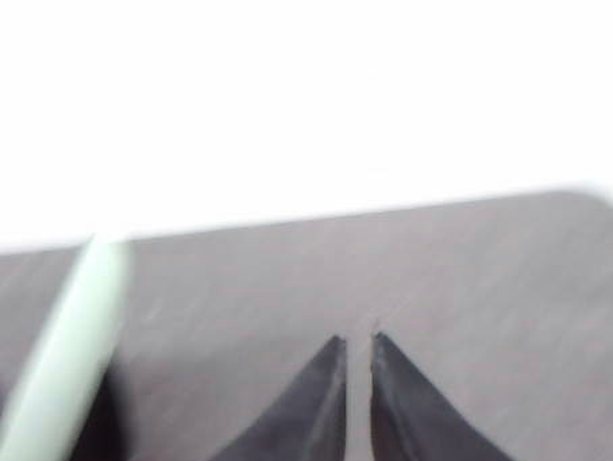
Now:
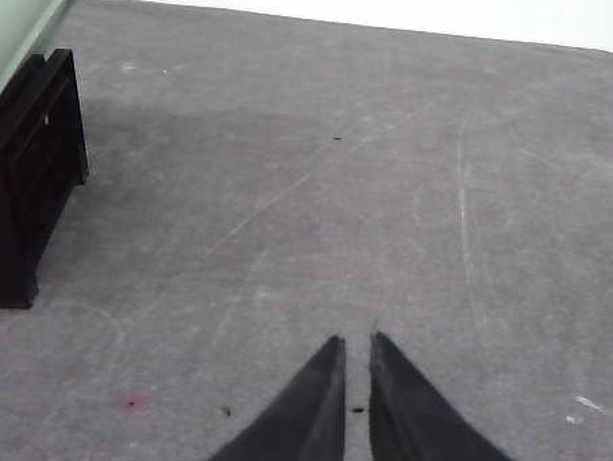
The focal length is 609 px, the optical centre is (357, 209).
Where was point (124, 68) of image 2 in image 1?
[148, 317]
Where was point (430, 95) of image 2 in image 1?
[417, 279]
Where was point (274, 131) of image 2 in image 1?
[286, 355]
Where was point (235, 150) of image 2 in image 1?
[254, 385]
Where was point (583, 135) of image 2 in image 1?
[558, 294]
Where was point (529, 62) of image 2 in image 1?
[502, 218]
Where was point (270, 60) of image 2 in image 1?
[274, 273]
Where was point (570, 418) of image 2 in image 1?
out of view
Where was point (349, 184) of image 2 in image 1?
[356, 401]
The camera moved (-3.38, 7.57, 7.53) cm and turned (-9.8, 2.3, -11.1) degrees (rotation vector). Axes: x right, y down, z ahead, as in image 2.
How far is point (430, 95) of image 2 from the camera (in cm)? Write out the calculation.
Same point in image 1: (417, 279)
Lens distortion: small
With the camera's turn undone = (417, 279) rotated by (9.8, -2.3, 11.1) degrees = (388, 183)
Disparity in y = 183 − 95 = 88 px
Pixels from centre = 183 − 209 = -26 px
Depth = (focal length × move down − pixels from centre × move ahead) ÷ disparity = (609 × 7.57 − (-26) × 7.53) ÷ 88 = (4610.13 − (-195.78)) ÷ 88 = 4805.91 ÷ 88 = 54.6 cm
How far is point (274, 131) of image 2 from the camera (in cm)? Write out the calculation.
Same point in image 1: (286, 355)
Lens distortion: small
With the camera's turn undone = (286, 355) rotated by (9.8, -2.3, 11.1) degrees = (247, 231)
Disparity in y = 231 − 131 = 100 px
Pixels from centre = 231 − 209 = 22 px
Depth = (focal length × move down − pixels from centre × move ahead) ÷ disparity = (609 × 7.57 − 22 × 7.53) ÷ 100 = (4610.13 − 165.66) ÷ 100 = 4444.47 ÷ 100 = 44.4 cm
